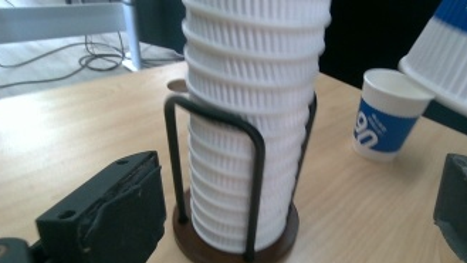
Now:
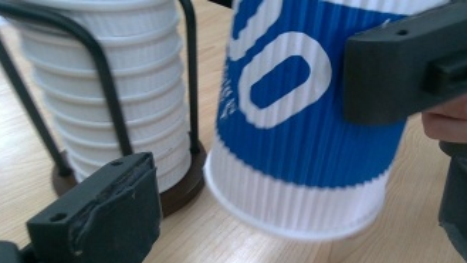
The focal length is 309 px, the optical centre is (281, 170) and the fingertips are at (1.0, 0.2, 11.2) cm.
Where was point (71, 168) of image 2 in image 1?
[188, 216]
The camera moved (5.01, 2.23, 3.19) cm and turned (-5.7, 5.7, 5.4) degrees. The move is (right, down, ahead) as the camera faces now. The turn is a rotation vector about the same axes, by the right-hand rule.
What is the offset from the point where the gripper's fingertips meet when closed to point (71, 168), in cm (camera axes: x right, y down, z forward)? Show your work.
In image 1: (188, 216)
Lens distortion: small
With the camera's turn undone = (188, 216) rotated by (5.7, -5.7, -5.4) degrees = (158, 196)
Disparity in x = 158 - 71 = 87 px
Pixels from centre = 158 - 281 = -123 px
Depth = (focal length · move right - pixels from centre · move ahead) / disparity = (309 · 5.01 - (-123) · 3.19) / 87 = (1548.09 - (-392.37)) / 87 = 1940.46 / 87 = 22.3 cm
Right of the camera ≈ -15.3 cm
Down from the camera ≈ -0.2 cm
Offset = (right, down, depth) - fingertips = (-15.3, -0.2, 22.3) - (1.0, 0.2, 11.2) = (-16.3, -0.4, 11.1) cm
If I closed now, would that point be between the fingertips? no
